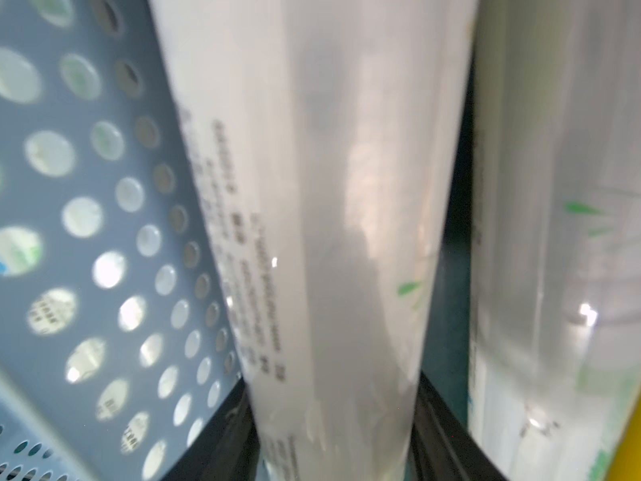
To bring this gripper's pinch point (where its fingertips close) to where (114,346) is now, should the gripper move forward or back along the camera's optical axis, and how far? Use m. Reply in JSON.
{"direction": "back", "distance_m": 0.022}

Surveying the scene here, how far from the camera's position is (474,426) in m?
0.118

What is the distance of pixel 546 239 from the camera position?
62 mm

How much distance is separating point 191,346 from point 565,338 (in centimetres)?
12.0

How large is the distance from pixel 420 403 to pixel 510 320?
0.112ft

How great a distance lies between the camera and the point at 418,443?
0.080m

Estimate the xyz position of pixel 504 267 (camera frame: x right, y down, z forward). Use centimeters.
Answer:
(5.0, 0.7, 7.3)

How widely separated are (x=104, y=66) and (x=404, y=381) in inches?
4.36

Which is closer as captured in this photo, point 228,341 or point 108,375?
point 108,375

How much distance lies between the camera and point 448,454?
62mm

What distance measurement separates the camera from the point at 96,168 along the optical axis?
7.0cm

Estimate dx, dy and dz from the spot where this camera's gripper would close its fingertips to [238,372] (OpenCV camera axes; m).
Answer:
(-0.050, 0.016, 0.049)

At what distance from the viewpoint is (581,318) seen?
0.065 meters

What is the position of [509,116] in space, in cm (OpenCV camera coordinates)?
(4.2, -2.6, 5.9)

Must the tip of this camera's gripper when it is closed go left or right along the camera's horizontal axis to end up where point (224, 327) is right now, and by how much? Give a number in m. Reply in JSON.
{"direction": "left", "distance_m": 0.053}

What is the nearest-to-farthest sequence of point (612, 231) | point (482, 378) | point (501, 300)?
point (612, 231), point (501, 300), point (482, 378)

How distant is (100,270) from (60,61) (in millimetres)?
47

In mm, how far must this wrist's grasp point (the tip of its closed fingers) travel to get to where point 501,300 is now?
59

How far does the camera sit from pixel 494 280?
0.078 metres

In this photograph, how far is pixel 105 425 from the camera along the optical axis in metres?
0.070

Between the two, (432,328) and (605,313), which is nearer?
(605,313)

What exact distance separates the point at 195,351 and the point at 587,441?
5.29 inches

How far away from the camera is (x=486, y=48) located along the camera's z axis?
2.39 inches

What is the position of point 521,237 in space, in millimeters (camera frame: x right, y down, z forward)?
(50, -1, 66)

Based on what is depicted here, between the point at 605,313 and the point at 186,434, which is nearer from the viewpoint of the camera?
the point at 605,313

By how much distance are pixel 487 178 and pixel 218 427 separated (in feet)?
0.299

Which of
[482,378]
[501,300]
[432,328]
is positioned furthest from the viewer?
[432,328]
